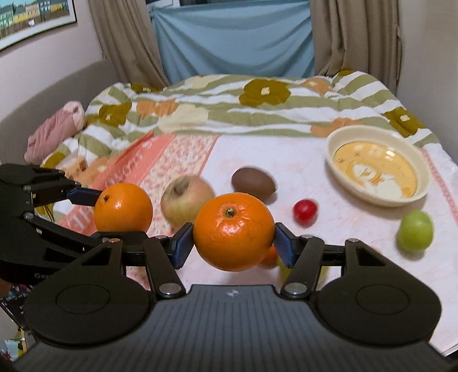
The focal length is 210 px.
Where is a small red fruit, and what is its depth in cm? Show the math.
Position in the image: (304, 211)
Endpoints: (292, 211), (317, 211)
Size in the image = 317 - 292 = 25 px
Physical size ≈ 3.1 cm
Depth = focal length × physical size / size in the image = 210 × 3.1 / 25 = 26.0 cm
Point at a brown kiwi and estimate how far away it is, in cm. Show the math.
Position in the image: (253, 181)
Endpoints: (232, 175), (276, 190)
Size in the image = √((276 - 232)² + (190 - 175)²) = 46 px
Physical size ≈ 6.5 cm
Depth = focal length × physical size / size in the image = 210 × 6.5 / 46 = 29.7 cm
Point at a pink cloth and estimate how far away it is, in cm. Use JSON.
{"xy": [54, 130], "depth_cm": 76.3}
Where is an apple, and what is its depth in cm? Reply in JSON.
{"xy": [186, 203], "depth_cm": 23.9}
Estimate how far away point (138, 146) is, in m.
0.44
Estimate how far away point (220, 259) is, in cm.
11.8
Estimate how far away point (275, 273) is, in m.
0.21
